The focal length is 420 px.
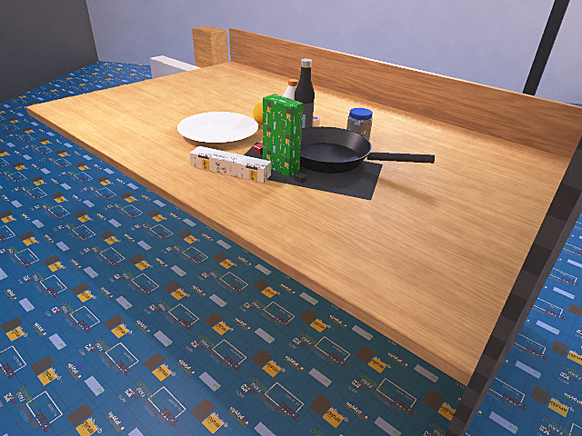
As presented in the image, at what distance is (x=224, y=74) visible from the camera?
1850 mm

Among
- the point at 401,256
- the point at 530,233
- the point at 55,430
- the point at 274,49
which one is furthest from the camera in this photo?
the point at 274,49

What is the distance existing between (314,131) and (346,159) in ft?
0.50

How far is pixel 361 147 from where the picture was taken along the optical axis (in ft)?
3.96

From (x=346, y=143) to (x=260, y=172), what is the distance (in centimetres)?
33.5

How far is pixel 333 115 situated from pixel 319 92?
26.3 centimetres

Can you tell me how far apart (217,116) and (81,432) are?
1031mm

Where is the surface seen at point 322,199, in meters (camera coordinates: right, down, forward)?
(0.075, -0.045, 1.005)

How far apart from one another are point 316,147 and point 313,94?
0.15 meters

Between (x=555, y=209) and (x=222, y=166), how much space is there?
0.80 meters

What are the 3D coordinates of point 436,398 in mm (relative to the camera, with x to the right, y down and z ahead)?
(463, 573, 1328)

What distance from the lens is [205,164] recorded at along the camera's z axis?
1.10m

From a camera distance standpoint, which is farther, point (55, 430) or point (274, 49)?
point (274, 49)

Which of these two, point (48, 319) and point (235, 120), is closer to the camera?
point (235, 120)

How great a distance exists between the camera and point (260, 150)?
1.19 metres

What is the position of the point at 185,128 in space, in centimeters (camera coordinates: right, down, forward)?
(-32.5, -27.7, 129.4)

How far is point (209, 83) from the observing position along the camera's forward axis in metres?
1.73

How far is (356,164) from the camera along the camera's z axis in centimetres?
112.2

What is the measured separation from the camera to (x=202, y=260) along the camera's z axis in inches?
72.36

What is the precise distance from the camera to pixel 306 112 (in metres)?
1.24

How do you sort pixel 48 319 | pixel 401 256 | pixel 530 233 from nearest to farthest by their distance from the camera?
pixel 401 256 → pixel 530 233 → pixel 48 319

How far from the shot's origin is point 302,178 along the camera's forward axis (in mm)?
1058
